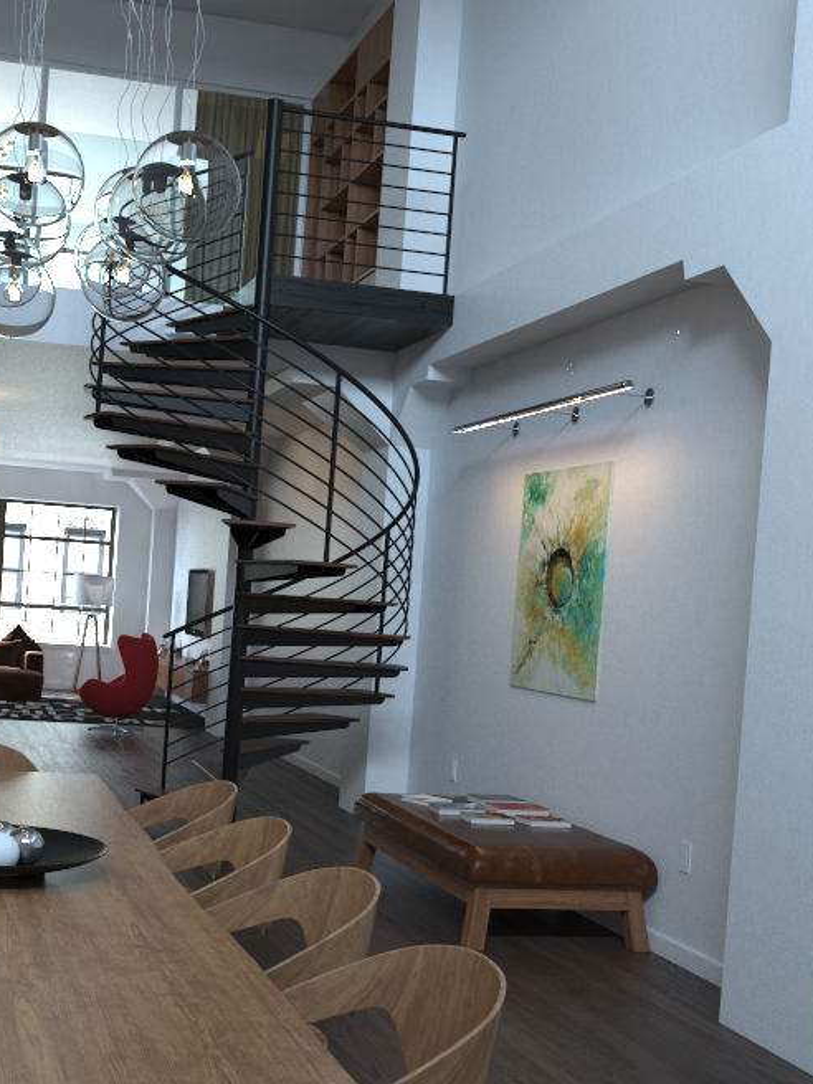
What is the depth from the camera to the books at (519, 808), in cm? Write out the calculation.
Opposite edges: (483, 807), (549, 810)
Real span across the line of sight ≈ 33.8 cm
Span in the image = √((549 − 483)² + (810 − 807)²) = 66 px
Focal length ≈ 1470 px
Depth = focal length × real span / span in the image = 1470 × 33.8 / 66 = 752.8 cm
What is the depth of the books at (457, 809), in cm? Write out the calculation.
Opposite edges: (431, 809), (485, 808)
Real span across the line of sight ≈ 26.9 cm
Span in the image = √((485 − 431)² + (809 − 808)²) = 54 px
Depth = focal length × real span / span in the image = 1470 × 26.9 / 54 = 732.3 cm
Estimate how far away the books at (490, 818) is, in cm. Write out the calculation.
Opposite edges: (460, 818), (514, 820)
Real span across the line of sight ≈ 26.5 cm
Span in the image = √((514 − 460)² + (820 − 818)²) = 54 px
Depth = focal length × real span / span in the image = 1470 × 26.5 / 54 = 721.4 cm
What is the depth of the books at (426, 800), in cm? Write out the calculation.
Opposite edges: (401, 799), (453, 800)
Real span across the line of sight ≈ 26.8 cm
Span in the image = √((453 − 401)² + (800 − 799)²) = 52 px
Depth = focal length × real span / span in the image = 1470 × 26.8 / 52 = 757.6 cm
